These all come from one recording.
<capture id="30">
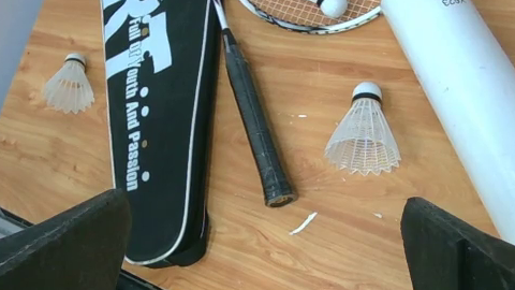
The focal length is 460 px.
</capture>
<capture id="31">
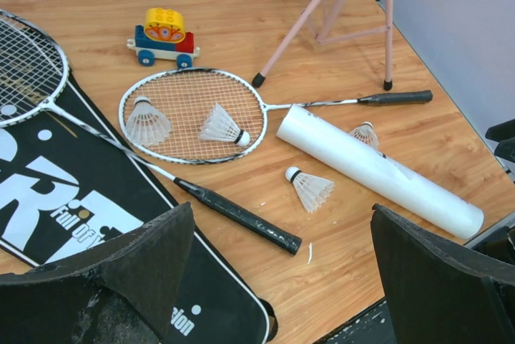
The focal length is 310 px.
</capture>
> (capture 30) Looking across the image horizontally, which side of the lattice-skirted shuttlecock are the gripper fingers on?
Left.
